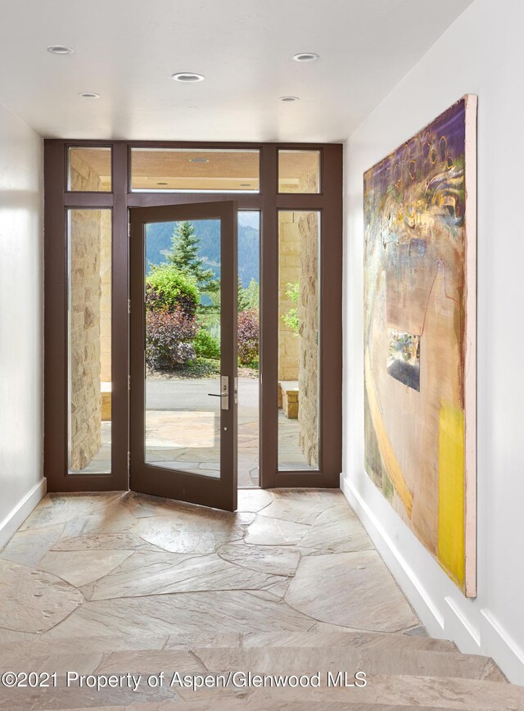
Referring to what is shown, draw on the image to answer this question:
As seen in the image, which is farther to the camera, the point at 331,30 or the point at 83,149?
the point at 83,149

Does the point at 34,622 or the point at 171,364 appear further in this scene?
the point at 171,364

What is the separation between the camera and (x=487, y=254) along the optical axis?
8.63 ft

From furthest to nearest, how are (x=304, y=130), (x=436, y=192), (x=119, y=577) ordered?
1. (x=304, y=130)
2. (x=119, y=577)
3. (x=436, y=192)

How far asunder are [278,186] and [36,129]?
1.82 meters

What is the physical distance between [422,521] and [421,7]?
2.22 metres

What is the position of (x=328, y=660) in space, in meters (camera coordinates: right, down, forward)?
(0.24, 1.11, 2.61)

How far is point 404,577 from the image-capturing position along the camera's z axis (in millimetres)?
3664

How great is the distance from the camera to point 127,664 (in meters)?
2.53

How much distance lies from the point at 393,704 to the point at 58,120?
420cm

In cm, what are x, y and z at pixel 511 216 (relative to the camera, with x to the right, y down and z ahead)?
(84, -47, 243)

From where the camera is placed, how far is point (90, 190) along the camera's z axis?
18.2 ft

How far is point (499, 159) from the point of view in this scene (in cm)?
252

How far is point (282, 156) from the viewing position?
18.4 feet

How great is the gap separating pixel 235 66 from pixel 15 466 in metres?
2.86

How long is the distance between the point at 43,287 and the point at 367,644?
367 cm

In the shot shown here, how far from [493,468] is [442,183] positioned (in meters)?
1.20

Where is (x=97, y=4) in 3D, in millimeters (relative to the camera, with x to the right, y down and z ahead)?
(-658, -1399, 2861)

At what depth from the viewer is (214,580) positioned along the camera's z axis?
3828 mm

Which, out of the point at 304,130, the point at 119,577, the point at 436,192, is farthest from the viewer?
the point at 304,130

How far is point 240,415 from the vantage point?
838cm

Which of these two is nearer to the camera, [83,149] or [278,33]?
[278,33]

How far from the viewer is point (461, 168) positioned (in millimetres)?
2791
